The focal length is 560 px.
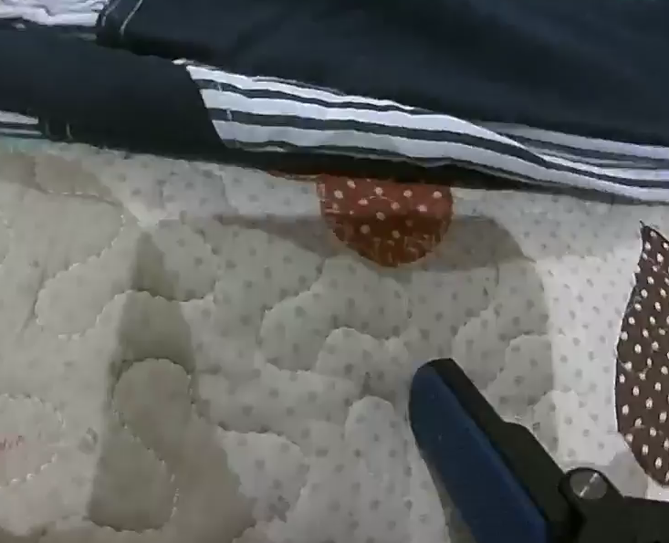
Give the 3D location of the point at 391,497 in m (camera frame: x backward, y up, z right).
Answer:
(-0.093, -0.039, 0.012)

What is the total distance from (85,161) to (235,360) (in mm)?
56

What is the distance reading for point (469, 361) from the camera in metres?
0.108

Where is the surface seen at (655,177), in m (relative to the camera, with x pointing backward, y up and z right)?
(-0.141, 0.022, 0.094)

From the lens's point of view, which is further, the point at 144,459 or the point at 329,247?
the point at 329,247

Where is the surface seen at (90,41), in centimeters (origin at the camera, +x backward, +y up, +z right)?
(-11.2, 5.3, -5.4)

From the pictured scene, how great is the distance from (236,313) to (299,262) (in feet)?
0.055

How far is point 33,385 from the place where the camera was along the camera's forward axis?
0.087 metres

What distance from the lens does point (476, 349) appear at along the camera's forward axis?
0.360 feet

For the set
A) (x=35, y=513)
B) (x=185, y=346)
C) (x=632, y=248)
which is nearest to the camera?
(x=35, y=513)

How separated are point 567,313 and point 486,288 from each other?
21 mm

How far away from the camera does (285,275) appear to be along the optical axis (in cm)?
10.9

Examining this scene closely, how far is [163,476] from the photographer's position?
8.6 centimetres

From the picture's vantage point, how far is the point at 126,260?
0.337 ft

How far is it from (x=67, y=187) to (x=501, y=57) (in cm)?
11.2

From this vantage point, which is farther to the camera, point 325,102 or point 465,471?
point 325,102

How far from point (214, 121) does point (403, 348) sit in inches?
2.29

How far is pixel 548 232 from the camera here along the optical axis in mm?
128

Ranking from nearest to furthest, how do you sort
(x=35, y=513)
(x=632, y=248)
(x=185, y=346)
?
1. (x=35, y=513)
2. (x=185, y=346)
3. (x=632, y=248)

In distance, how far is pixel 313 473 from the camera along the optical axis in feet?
0.302

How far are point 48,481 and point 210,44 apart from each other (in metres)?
0.097

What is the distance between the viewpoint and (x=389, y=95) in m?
0.123

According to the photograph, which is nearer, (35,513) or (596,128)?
(35,513)
